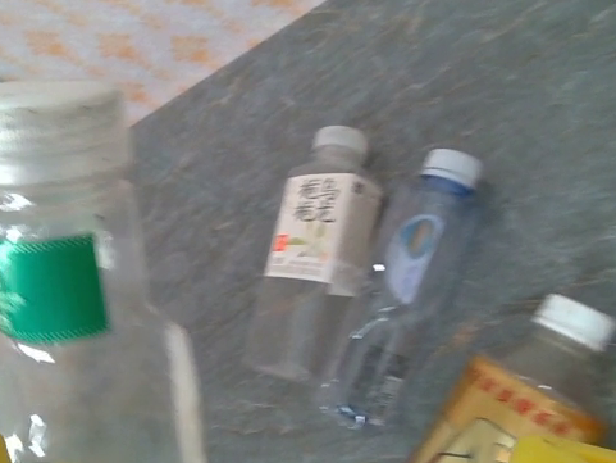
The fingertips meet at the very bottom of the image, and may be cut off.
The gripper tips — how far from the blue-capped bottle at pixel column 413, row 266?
Around 229 mm, I'd say.
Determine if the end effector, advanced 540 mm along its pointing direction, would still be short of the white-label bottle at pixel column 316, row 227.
No.
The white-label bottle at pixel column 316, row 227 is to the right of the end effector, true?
Yes.
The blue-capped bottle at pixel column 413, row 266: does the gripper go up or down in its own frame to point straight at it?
It's down.
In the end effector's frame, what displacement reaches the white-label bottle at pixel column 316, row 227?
Shift 42 mm to the right, 58 mm down and 264 mm forward.
